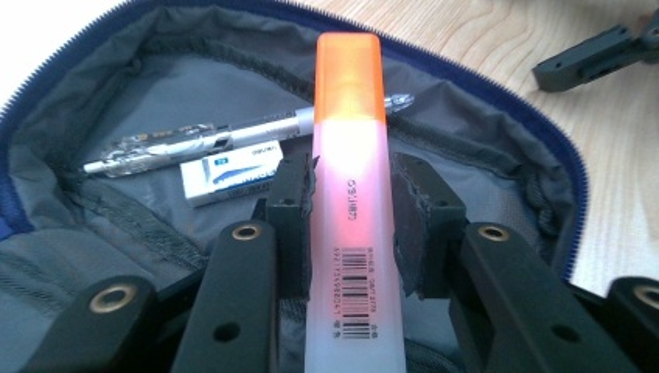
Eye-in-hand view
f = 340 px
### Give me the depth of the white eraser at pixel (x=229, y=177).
The depth of the white eraser at pixel (x=229, y=177) is 14.2 cm.

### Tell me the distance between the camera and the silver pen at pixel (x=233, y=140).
The camera is separated from the silver pen at pixel (x=233, y=140) by 14.8 cm.

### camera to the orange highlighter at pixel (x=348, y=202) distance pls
Relative to the camera, the orange highlighter at pixel (x=348, y=202) sits at a depth of 10.3 cm.

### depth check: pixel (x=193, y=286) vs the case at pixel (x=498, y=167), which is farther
Comparing how far pixel (x=193, y=286) and the case at pixel (x=498, y=167) are from the camera, the farther is the case at pixel (x=498, y=167).

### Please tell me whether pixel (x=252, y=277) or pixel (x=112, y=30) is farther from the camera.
In this photo, of pixel (x=252, y=277) and pixel (x=112, y=30), the more distant one is pixel (x=112, y=30).

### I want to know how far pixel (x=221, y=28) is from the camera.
The z-distance from the camera to pixel (x=221, y=28) is 16.1 cm.

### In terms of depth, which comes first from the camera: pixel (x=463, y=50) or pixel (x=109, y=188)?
Of pixel (x=109, y=188) and pixel (x=463, y=50), the one nearer the lens is pixel (x=109, y=188).

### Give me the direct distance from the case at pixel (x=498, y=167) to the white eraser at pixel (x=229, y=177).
The case at pixel (x=498, y=167) and the white eraser at pixel (x=229, y=177) are 11.8 cm apart.

